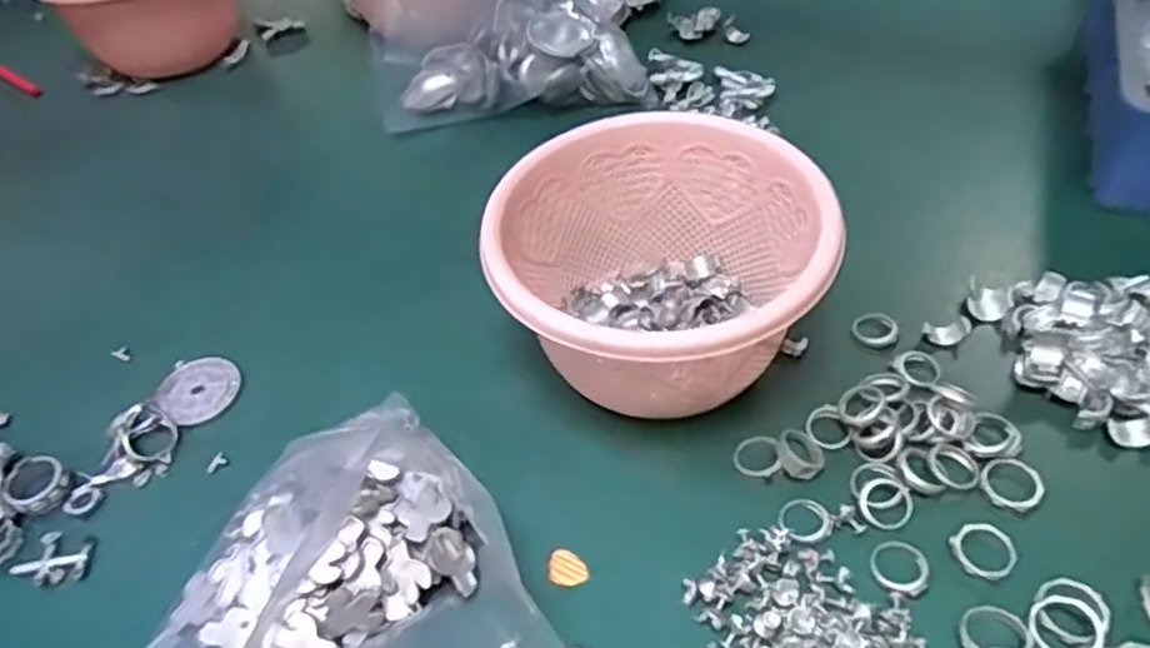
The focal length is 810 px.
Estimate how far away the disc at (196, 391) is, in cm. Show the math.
Opposite edges: (169, 419), (229, 359)
Actual span ≈ 4.5 cm
Apparent span = √((229 − 169)² + (419 − 359)²) = 85 px
Distance = focal length × actual span ÷ apparent span = 810 × 4.5 ÷ 85 = 42.9 cm
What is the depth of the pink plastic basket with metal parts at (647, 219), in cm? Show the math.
Opposite edges: (478, 248), (846, 248)
Actual span ≈ 17.2 cm
Apparent span = 846 − 478 = 368 px
Distance = focal length × actual span ÷ apparent span = 810 × 17.2 ÷ 368 = 37.9 cm
